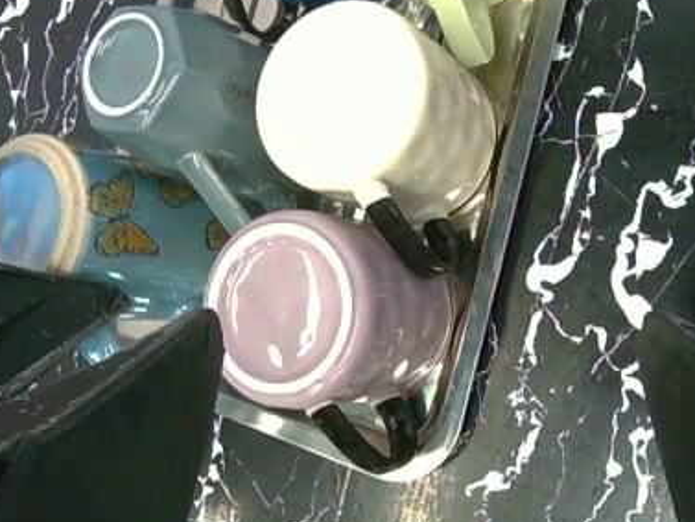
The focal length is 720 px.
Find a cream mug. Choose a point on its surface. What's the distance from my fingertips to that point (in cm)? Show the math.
Where the fingertips would meet: at (428, 325), depth ≈ 14.9 cm
Cream mug: at (375, 120), depth ≈ 29.1 cm
Forward = object depth − fingertip depth = 29.1 − 14.9 = 14.2 cm
Right of the fingertips ≈ -2.3 cm
Down from the fingertips ≈ -6.4 cm
Straight-line distance = √(forward² + right² + down²) = √(14.2² + (-2.3)² + (-6.4)²) = 15.7 cm
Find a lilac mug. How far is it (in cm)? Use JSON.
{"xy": [329, 323], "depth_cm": 28.7}
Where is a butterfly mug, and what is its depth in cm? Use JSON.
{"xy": [50, 205], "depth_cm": 31.5}
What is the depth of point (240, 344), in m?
0.302
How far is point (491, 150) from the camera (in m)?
0.356
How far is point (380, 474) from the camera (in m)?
0.350
